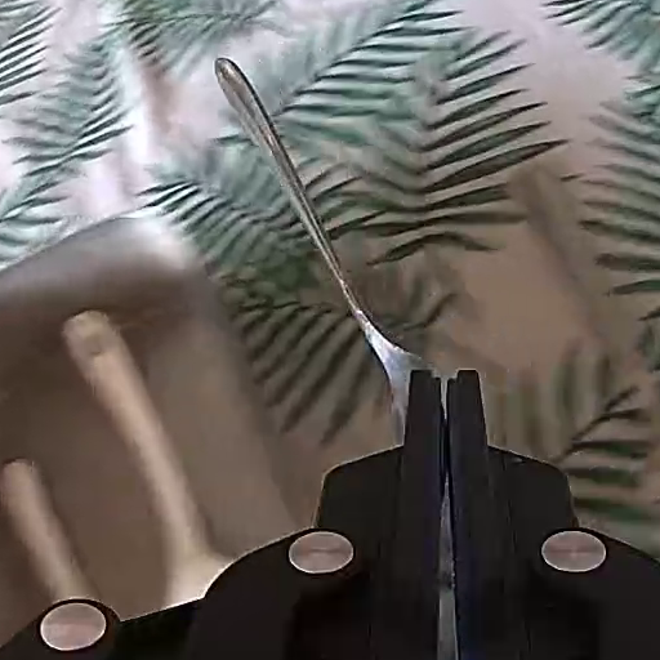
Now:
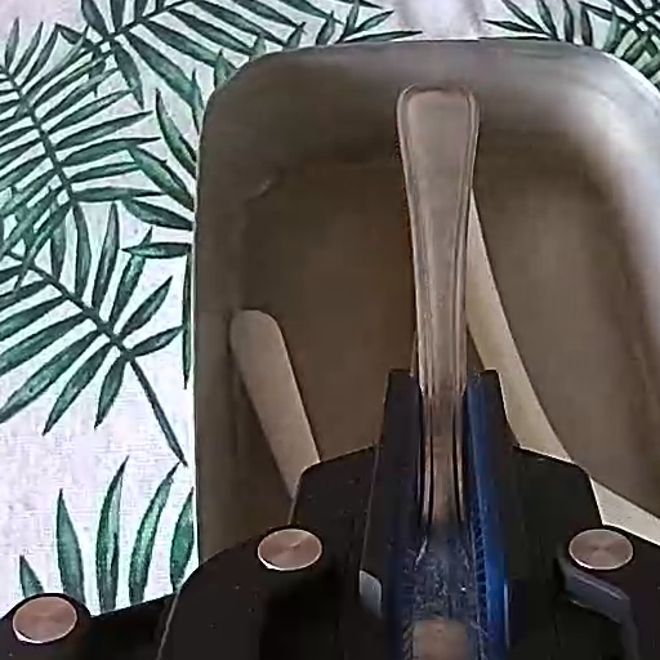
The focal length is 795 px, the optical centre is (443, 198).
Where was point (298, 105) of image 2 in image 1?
out of view
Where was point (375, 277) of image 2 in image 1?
[71, 440]
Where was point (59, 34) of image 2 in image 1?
out of view
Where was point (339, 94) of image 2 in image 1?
out of view
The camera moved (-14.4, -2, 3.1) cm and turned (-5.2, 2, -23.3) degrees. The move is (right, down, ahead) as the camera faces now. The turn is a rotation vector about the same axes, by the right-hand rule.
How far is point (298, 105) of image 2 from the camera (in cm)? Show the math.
Same point in image 1: out of view, so can't triangulate
Estimated depth ≈ 21.4 cm
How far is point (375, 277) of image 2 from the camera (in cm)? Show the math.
Same point in image 1: (71, 440)
Lens distortion: too large to triangulate
Estimated depth ≈ 22.5 cm
